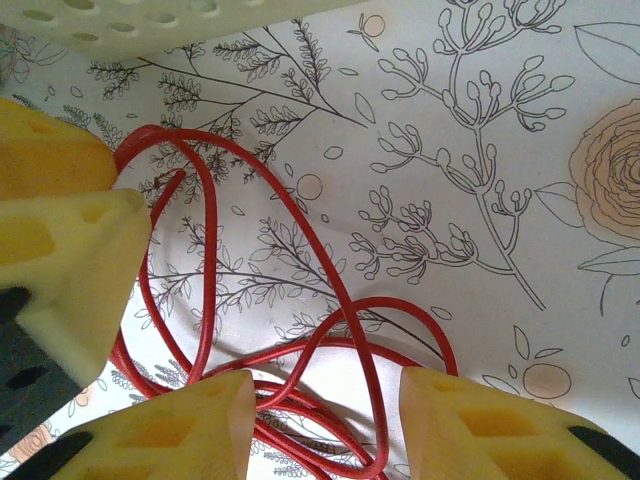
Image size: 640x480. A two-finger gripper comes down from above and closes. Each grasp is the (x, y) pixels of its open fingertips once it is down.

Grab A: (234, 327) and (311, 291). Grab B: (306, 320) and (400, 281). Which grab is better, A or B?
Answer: B

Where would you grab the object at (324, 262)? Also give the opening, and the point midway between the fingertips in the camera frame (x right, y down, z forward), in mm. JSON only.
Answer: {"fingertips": [[315, 315], [387, 280]], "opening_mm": 27, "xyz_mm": [9, 19, 126]}

